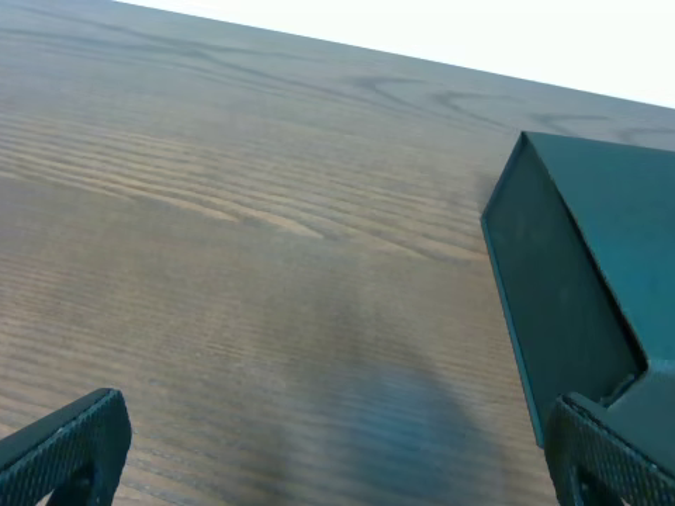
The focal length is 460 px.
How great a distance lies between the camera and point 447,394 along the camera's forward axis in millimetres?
249

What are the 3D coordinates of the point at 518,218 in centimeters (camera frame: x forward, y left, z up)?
(29.1, -11.5, 2.2)

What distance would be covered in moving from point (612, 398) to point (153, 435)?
20.3 centimetres

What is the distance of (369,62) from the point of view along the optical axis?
1.778 feet

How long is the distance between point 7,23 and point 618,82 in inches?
28.31

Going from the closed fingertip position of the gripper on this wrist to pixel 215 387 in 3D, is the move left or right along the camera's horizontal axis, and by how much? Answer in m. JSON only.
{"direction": "left", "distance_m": 0.061}

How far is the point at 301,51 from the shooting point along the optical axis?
53.8 centimetres

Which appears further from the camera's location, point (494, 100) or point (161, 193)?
point (494, 100)

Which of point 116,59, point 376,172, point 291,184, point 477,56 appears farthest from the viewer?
point 477,56

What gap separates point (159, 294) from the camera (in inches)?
10.57

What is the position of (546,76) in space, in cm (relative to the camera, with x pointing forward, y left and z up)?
(58.5, -26.7, 22.6)

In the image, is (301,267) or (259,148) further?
(259,148)

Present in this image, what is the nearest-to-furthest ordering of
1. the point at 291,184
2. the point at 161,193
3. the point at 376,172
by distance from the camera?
the point at 161,193, the point at 291,184, the point at 376,172

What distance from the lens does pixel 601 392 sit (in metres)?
0.194

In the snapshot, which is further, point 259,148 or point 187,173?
point 259,148

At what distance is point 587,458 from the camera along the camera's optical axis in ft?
0.265

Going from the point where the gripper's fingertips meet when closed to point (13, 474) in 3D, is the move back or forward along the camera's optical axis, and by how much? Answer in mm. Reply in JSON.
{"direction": "back", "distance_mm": 32}

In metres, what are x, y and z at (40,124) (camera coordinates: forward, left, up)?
(0.367, 0.243, 0.105)

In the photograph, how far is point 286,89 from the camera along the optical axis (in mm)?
466

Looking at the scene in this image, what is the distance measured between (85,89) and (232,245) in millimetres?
243

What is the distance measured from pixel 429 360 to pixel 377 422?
0.051 meters

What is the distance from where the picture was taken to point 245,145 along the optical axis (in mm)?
386

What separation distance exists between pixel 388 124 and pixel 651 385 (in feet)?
1.076

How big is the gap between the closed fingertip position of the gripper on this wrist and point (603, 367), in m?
0.153

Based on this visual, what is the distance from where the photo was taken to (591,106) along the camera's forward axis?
1.773 feet

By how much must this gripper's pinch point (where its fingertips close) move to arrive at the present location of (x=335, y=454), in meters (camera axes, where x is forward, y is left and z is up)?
(0.123, -0.001, -0.063)
